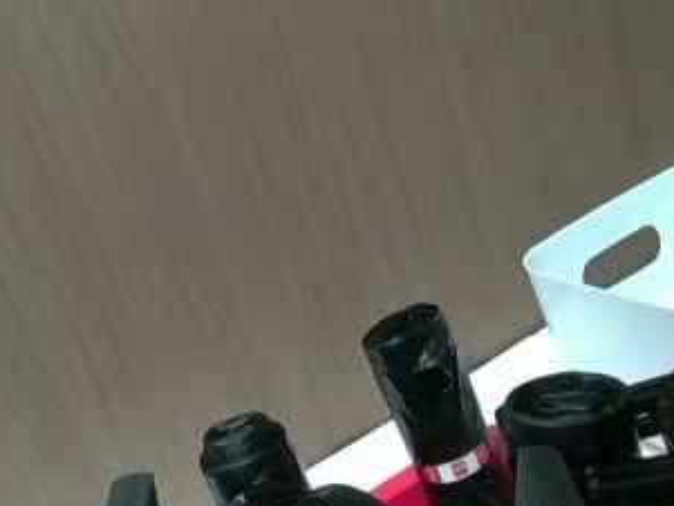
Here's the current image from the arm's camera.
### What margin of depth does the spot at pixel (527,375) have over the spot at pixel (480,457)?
23.6 centimetres

